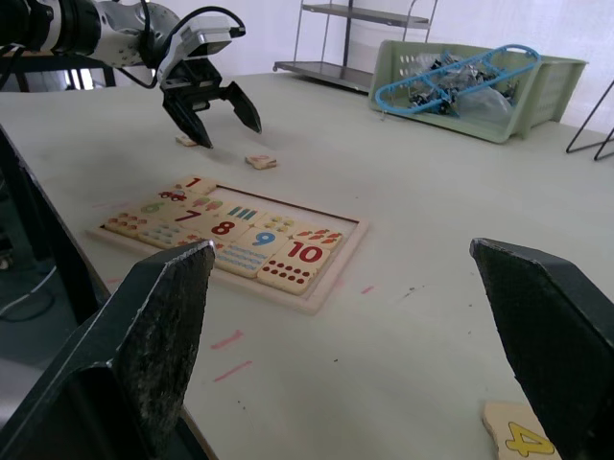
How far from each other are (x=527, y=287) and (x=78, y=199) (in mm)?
374

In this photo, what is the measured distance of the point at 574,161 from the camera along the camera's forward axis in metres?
0.491

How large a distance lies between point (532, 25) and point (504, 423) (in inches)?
32.07

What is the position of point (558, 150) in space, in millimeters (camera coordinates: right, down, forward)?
(366, -112, 527)

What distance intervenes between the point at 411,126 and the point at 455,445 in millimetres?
503

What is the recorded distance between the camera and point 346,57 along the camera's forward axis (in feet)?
3.522

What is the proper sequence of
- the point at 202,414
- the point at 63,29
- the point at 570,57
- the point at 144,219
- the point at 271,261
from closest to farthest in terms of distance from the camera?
the point at 202,414, the point at 271,261, the point at 144,219, the point at 63,29, the point at 570,57

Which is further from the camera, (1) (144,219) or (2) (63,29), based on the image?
(2) (63,29)

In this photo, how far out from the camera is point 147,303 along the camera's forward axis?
0.064 meters

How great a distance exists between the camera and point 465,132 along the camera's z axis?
22.03 inches

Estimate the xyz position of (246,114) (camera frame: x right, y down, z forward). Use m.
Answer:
(-0.074, -0.146, 0.477)

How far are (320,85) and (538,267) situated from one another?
2.688ft

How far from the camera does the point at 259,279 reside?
0.254 meters

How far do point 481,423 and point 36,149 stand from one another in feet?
1.710

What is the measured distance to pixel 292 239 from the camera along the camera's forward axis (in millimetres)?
297

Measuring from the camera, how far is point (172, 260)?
7.8cm

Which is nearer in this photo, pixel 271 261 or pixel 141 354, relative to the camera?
pixel 141 354

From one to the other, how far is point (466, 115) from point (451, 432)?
22.71 inches

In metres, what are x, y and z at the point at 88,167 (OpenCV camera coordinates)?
(-0.235, -0.067, 0.405)

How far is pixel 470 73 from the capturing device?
65.7cm

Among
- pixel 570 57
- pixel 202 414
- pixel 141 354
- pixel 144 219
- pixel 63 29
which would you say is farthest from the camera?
pixel 570 57

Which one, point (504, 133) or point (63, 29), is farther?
point (504, 133)

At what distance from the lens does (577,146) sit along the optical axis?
1.813 ft
